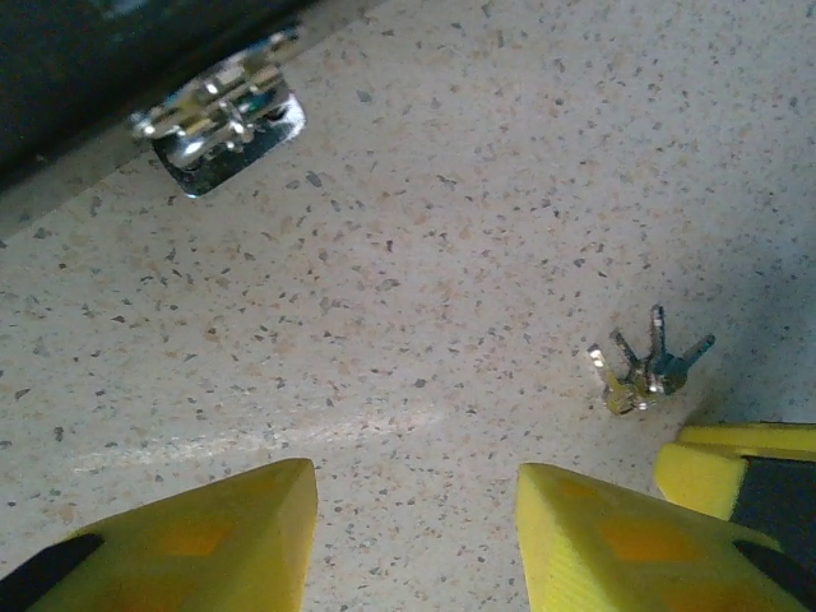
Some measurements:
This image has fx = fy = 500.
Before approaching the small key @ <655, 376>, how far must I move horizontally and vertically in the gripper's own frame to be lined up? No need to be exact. Right 10 cm, then down 5 cm.
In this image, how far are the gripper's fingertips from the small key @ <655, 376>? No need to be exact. Roughly 15 cm.
